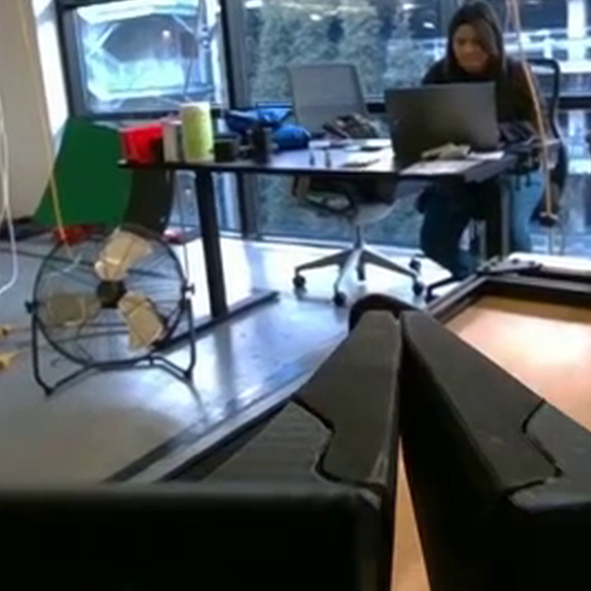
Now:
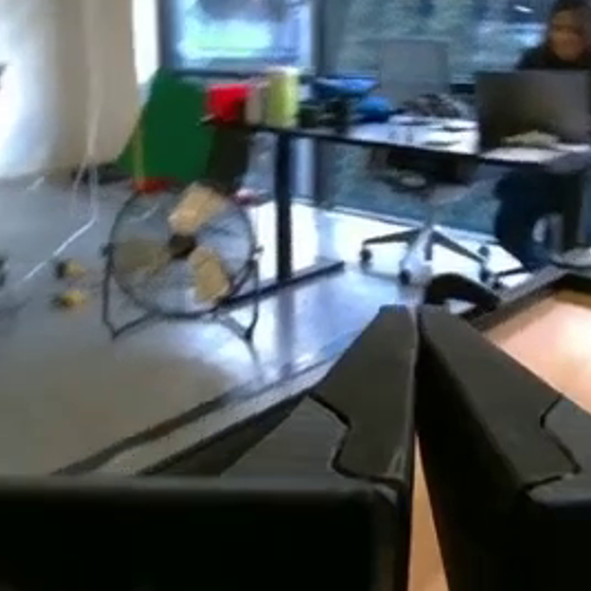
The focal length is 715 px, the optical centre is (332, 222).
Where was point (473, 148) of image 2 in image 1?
[391, 166]
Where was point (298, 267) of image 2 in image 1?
[233, 302]
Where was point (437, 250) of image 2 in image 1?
[369, 269]
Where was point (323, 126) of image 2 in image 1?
[242, 158]
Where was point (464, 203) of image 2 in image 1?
[389, 221]
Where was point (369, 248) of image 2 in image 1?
[301, 274]
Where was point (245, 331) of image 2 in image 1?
[185, 373]
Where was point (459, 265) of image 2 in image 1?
[392, 281]
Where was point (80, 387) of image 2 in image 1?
[16, 453]
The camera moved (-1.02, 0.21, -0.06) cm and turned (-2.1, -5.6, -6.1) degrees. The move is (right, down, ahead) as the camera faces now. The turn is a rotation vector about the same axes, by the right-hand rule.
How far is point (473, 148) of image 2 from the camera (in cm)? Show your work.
Match in image 1: (391, 166)
Lens distortion: small
With the camera's turn undone = (391, 166) rotated by (2.1, 5.6, 6.1) degrees = (470, 149)
Parallax in x = 470 − 473 = -3 px, too small to triangulate
Depth by eye ≈ 228.8 cm
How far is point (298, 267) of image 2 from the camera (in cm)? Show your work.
Match in image 1: (233, 302)
Lens distortion: small
With the camera's turn undone = (233, 302) rotated by (2.1, 5.6, 6.1) degrees = (297, 268)
Parallax in x = 297 − 298 = -1 px, too small to triangulate
Depth by eye ≈ 354.7 cm
